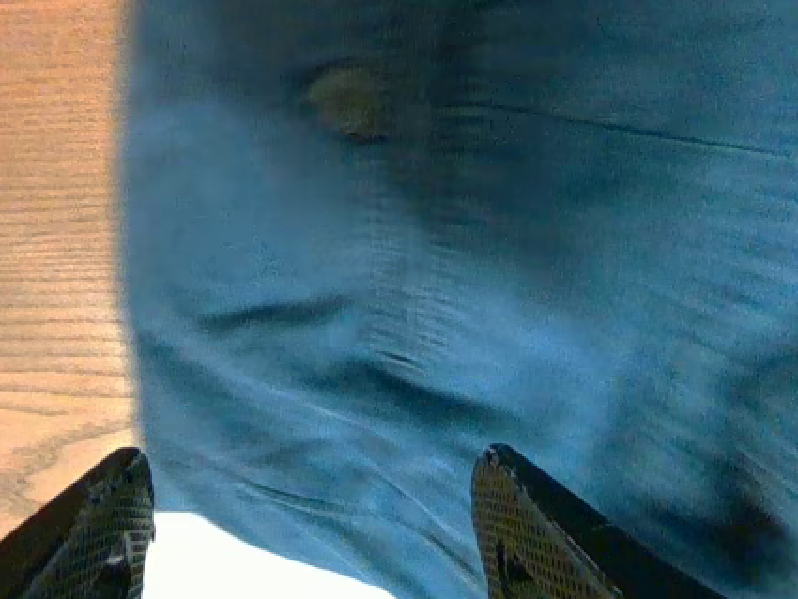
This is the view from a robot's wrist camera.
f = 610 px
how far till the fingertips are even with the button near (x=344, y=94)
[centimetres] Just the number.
16.0
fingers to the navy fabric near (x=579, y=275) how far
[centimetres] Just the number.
17.8
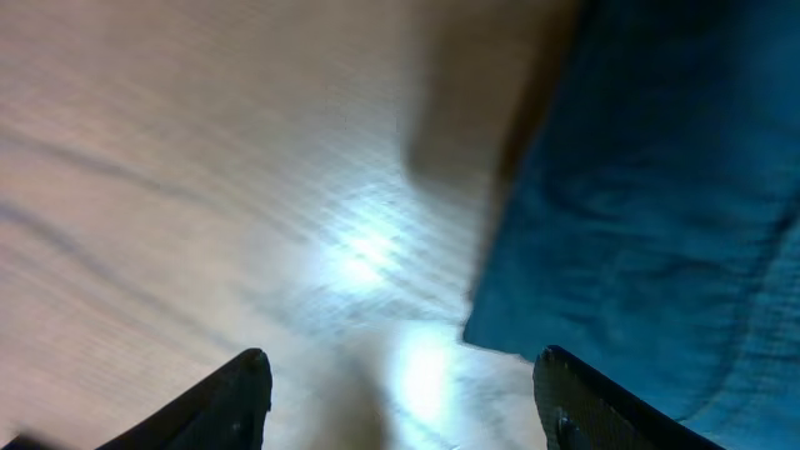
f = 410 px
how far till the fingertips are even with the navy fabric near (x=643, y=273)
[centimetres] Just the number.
7.1
